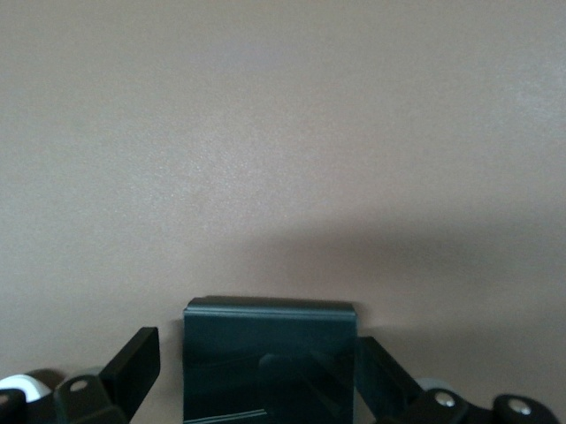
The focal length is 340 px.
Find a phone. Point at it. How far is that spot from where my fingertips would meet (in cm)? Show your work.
Where the fingertips would meet: pixel (262, 337), depth ≈ 16.4 cm
Phone: pixel (267, 361), depth ≈ 14.1 cm
Ahead = object depth - fingertip depth = 14.1 - 16.4 = -2.3 cm
Right of the fingertips ≈ 0.3 cm
Down from the fingertips ≈ 0.2 cm
Straight-line distance = √(ahead² + right² + down²) = √((-2.3)² + 0.3² + 0.2²) = 2.3 cm
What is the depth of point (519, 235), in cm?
14.7
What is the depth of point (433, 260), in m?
0.150
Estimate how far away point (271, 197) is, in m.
0.156
